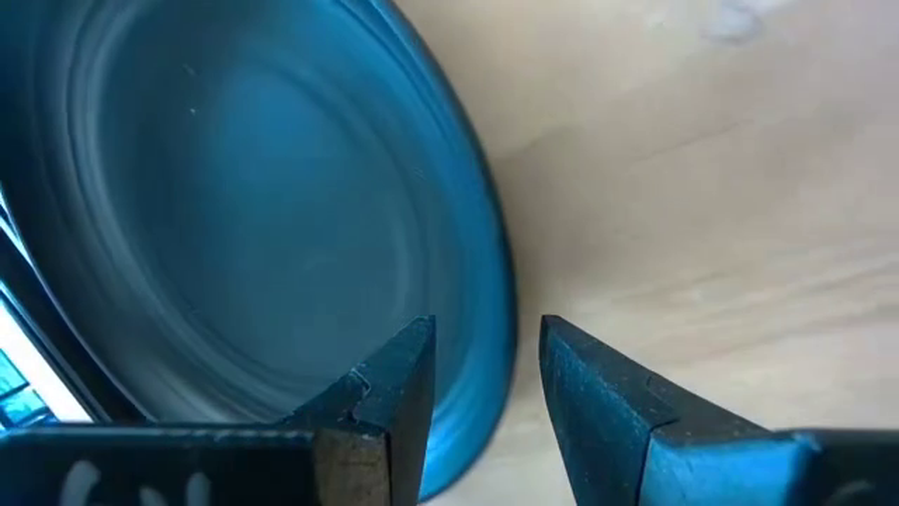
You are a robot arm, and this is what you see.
Q1. Side offset from my fingertips to the dark plate at (247, 189)?
A1. 3.1 inches to the left, roughly.

Q2. How far forward until the jaws are level with the dark plate at (247, 189)?
A2. Still 2.1 inches.

